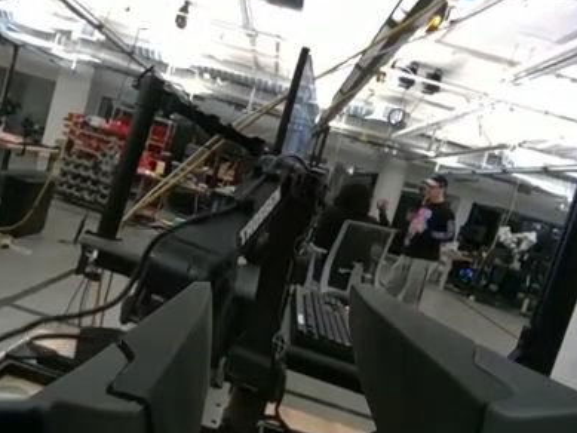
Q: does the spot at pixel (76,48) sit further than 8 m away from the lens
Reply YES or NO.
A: NO
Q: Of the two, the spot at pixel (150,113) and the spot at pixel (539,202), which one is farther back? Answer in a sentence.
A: The spot at pixel (539,202) is deeper.
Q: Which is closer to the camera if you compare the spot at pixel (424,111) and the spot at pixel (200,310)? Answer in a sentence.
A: That would be the spot at pixel (200,310).
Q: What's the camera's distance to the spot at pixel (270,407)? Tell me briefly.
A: Roughly 0.76 m from the viewpoint.
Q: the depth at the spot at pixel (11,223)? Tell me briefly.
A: Looks like 4.11 m.
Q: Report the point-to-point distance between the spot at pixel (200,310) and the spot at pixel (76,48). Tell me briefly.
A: Roughly 5.40 m.
